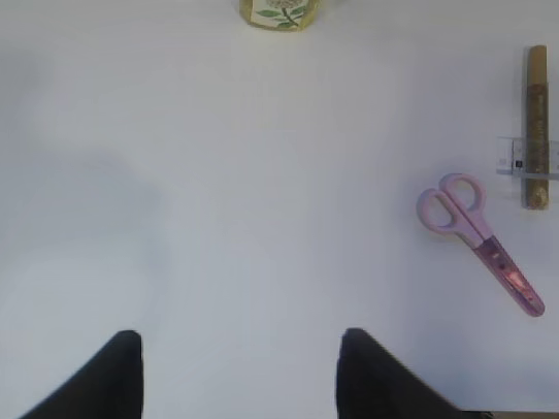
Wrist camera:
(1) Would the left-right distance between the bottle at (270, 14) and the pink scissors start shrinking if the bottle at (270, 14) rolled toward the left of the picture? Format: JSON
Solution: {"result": "no"}
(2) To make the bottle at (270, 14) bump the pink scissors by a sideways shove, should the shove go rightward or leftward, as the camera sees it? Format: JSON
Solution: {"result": "rightward"}
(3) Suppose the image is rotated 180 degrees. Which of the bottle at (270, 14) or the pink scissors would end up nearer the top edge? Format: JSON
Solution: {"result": "the pink scissors"}
